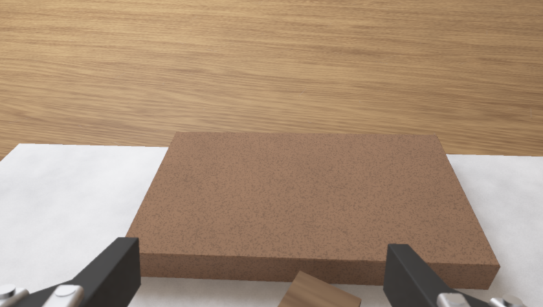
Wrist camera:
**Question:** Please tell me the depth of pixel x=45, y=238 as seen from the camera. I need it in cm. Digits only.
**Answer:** 29.5

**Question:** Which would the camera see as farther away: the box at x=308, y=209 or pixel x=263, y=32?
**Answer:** pixel x=263, y=32

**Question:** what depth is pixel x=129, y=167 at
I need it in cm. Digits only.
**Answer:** 36.3

